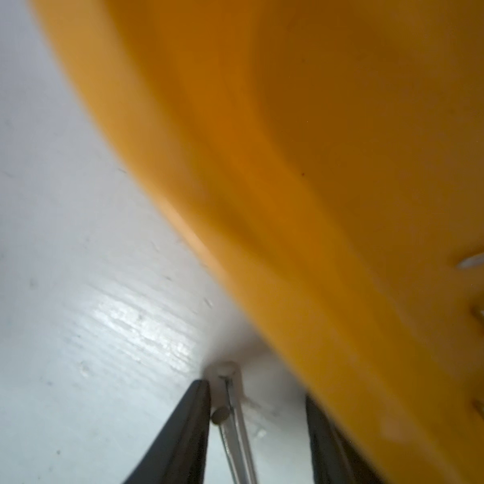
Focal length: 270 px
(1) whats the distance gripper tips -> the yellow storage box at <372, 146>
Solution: Approx. 3 inches.
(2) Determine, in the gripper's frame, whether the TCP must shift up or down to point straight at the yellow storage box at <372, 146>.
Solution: Up.
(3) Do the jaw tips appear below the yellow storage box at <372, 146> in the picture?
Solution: Yes.
